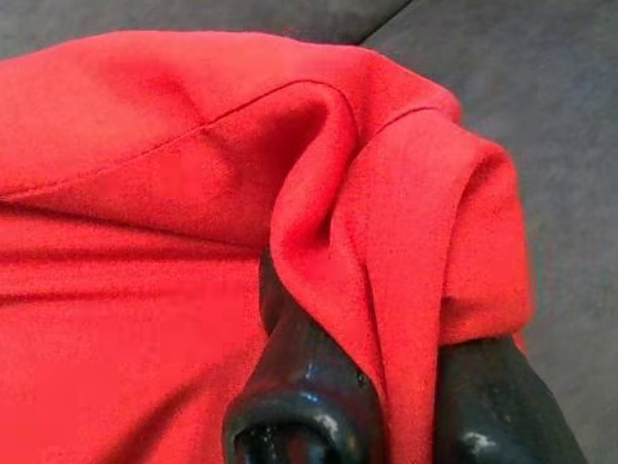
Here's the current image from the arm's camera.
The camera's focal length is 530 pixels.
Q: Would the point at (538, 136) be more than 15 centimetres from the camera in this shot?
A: yes
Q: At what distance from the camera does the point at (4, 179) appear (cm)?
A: I'd say 8.8 centimetres.
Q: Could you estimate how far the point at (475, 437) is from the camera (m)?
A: Roughly 0.056 metres.
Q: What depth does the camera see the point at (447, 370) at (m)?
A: The camera is 0.062 metres from the point at (447, 370).
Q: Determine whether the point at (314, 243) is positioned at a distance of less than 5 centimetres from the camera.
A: no
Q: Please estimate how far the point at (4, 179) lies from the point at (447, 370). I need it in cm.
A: ~7.8 centimetres
